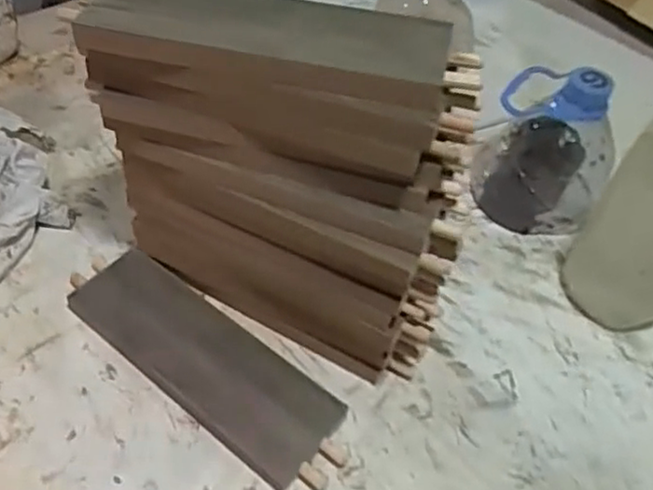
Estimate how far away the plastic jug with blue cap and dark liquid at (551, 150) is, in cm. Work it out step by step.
Edges: (542, 66), (542, 235)
True size ≈ 13.2 cm
Size in pixels = 235 − 66 = 169 px
Focal length ≈ 670 px
Depth = focal length × true size ÷ size in pixels = 670 × 13.2 ÷ 169 = 52.3 cm
